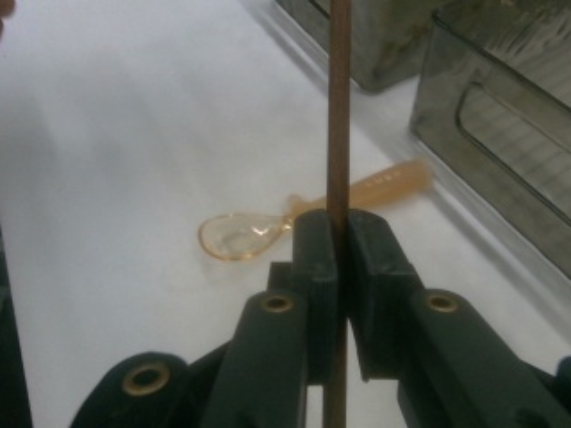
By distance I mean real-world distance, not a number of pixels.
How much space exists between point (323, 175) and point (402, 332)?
16.4 centimetres

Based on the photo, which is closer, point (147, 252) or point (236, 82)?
point (147, 252)

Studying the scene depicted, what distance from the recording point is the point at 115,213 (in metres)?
0.229

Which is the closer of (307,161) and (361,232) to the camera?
(361,232)

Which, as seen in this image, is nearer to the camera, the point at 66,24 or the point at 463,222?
the point at 463,222

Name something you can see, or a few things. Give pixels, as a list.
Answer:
- long brown chopstick (336, 107)

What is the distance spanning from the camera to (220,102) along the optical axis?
0.271 metres

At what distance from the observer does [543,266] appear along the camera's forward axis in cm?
18.8

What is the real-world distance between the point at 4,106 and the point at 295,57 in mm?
213

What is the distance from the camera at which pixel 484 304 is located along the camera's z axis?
18.1cm

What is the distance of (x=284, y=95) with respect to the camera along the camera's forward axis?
0.269 metres

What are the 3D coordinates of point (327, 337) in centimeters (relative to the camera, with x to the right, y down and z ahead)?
(0.8, 2.4, 7.3)

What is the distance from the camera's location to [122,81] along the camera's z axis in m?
0.290

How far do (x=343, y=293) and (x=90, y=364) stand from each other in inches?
5.98

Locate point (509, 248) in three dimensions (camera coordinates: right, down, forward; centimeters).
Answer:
(11.6, 1.8, 19.5)

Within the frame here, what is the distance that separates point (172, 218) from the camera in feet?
0.732

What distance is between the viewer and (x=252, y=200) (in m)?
0.225

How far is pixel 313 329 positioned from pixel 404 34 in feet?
0.709
